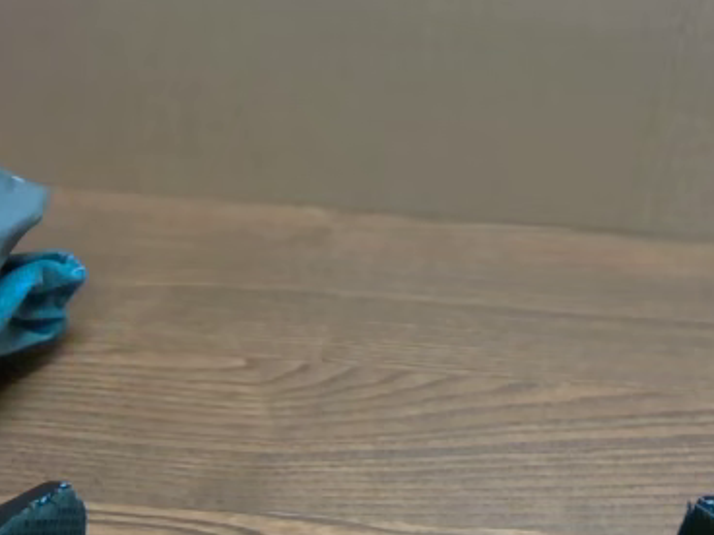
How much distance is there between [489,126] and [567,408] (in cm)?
30.0

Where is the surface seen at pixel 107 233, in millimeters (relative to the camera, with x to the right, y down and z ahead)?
(-213, -29, 551)

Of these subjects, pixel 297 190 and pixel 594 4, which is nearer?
pixel 594 4

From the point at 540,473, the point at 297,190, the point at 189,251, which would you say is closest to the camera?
the point at 540,473

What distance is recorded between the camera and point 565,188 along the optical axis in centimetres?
60.9

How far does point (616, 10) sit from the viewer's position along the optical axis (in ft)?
1.756

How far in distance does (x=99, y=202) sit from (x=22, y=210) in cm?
29.4

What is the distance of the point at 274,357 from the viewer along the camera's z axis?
1.346ft

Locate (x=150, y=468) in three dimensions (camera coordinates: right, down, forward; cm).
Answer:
(-10.6, 10.3, 32.2)

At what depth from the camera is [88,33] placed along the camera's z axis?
572 millimetres

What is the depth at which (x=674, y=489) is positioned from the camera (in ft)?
1.067

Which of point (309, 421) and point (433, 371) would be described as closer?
point (309, 421)

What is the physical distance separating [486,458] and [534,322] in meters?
0.152

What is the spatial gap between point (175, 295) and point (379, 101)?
257 mm

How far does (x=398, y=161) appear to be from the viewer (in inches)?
23.93

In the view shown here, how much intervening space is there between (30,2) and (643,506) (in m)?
0.610

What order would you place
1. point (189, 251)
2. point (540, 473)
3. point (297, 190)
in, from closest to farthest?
point (540, 473) < point (189, 251) < point (297, 190)

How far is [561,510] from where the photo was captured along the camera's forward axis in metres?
0.309

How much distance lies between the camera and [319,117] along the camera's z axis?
593 mm

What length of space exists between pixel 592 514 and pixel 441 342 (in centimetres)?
15.9

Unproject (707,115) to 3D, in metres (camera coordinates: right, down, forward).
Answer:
(0.323, -0.140, 0.570)

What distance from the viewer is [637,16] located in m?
0.536

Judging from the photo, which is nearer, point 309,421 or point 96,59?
point 309,421
